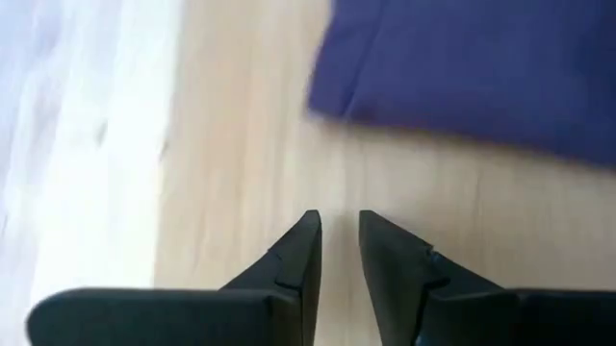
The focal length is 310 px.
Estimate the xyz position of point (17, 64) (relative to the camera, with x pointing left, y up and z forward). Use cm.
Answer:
(20.8, 7.9, 22.0)

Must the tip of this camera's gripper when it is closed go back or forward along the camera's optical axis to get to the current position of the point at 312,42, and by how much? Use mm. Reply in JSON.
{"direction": "forward", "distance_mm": 24}

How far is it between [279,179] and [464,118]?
72 mm

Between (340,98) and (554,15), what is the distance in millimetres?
75

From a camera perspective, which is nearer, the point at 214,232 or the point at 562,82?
the point at 562,82

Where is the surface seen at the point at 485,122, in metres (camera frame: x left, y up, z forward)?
(-0.058, 0.018, 0.103)

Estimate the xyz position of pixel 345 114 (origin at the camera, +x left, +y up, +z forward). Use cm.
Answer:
(-1.3, 2.4, 12.1)

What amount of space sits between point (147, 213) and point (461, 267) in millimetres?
143

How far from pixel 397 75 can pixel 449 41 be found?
2.1cm

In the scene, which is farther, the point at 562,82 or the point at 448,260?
the point at 562,82

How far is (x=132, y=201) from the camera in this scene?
0.159 meters

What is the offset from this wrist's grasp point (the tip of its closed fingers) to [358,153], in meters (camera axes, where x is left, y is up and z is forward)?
(-0.008, 0.028, 0.009)

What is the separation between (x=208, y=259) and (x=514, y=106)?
0.131 meters

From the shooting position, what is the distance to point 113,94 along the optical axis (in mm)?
178

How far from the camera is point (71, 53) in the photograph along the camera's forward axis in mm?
199

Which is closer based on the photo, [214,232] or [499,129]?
[499,129]

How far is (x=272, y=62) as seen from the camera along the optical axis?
0.140 m

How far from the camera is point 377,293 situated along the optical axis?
0.086 m

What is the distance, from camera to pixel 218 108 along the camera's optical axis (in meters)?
0.148

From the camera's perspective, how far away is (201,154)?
14.7cm

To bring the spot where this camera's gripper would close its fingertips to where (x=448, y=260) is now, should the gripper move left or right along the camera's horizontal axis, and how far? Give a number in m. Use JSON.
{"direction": "right", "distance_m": 0.021}

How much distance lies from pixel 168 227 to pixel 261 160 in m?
0.058

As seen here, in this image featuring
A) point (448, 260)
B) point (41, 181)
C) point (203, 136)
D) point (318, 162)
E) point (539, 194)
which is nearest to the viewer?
point (448, 260)

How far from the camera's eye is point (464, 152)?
4.14 inches

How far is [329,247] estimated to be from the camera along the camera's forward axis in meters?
0.115

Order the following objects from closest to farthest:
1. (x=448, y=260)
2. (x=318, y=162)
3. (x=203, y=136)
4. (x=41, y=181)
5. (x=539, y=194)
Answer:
(x=448, y=260)
(x=539, y=194)
(x=318, y=162)
(x=203, y=136)
(x=41, y=181)

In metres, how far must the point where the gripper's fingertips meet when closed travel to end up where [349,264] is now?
0.014
